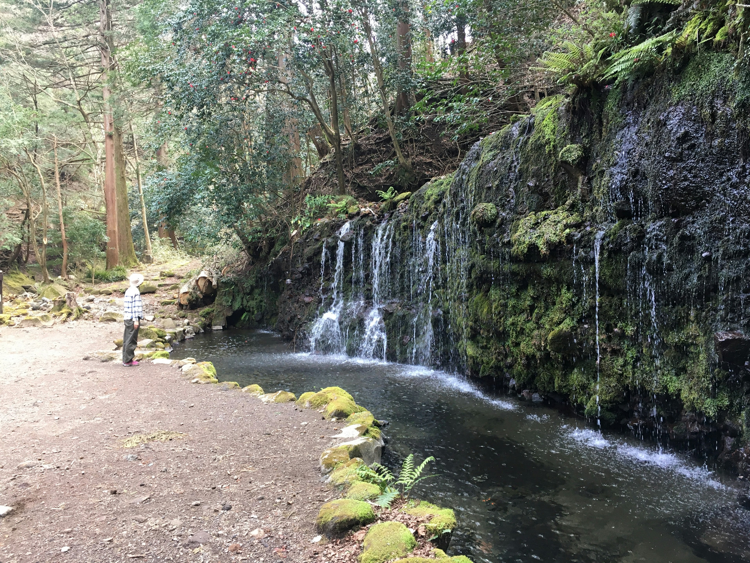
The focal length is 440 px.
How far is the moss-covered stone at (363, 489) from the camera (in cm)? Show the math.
Opposite edges: (348, 488), (380, 493)
Real size ~ 27.5 cm
Apparent size = sqrt((380 - 348)**2 + (493 - 488)**2) = 32 px
Distance from the camera = focal length * real size / apparent size = 440 * 27.5 / 32 = 378.1 cm
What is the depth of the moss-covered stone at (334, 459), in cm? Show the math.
Opposite edges: (320, 469), (348, 451)
Real size ~ 33.6 cm
Apparent size = sqrt((348 - 320)**2 + (469 - 451)**2) = 33 px
Distance from the camera = focal length * real size / apparent size = 440 * 33.6 / 33 = 448.0 cm
